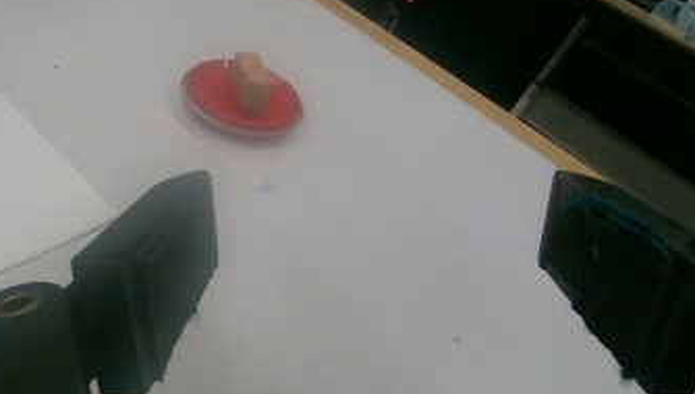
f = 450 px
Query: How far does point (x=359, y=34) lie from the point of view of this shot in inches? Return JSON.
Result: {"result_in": 19.1}
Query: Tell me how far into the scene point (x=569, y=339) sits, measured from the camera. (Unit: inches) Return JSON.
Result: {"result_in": 10.3}
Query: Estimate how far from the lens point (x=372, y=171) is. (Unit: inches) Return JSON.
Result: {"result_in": 12.2}
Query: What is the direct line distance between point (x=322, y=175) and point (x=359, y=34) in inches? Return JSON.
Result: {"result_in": 10.2}
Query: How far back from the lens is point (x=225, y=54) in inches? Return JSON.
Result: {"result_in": 13.7}
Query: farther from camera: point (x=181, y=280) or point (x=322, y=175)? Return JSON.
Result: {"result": "point (x=322, y=175)"}
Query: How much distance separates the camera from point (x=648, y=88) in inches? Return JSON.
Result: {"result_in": 57.0}
